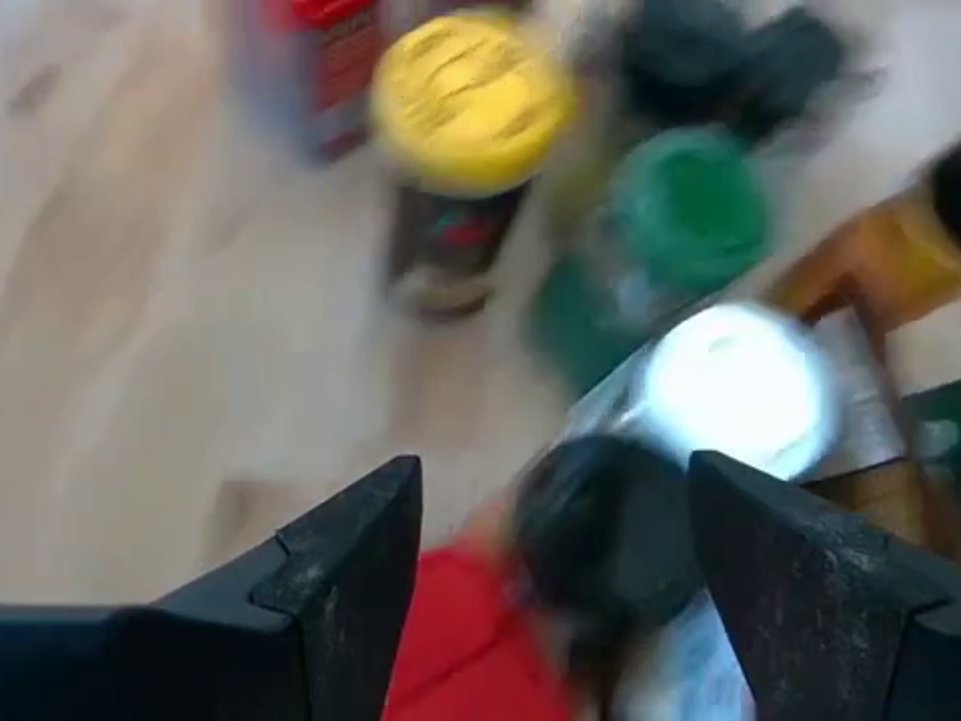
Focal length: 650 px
In the camera on the hand, the green-lidded jar @ <673, 237> is how much up or down from the gripper center line?
30 mm up in the tool frame.
Sideways distance, fingertips to the green-lidded jar @ <673, 237>?
Something like 37 mm to the right.
Do I correct left or right to get aligned with the yellow-lidded jar @ <473, 93>?
Left for the yellow-lidded jar @ <473, 93>.
In the approach direction, what's the distance between the fingertips and the yellow-lidded jar @ <473, 93>?
That'd be 83 mm.
What forward advance puts the fingertips level with the green-lidded jar @ <673, 237>?
70 mm.
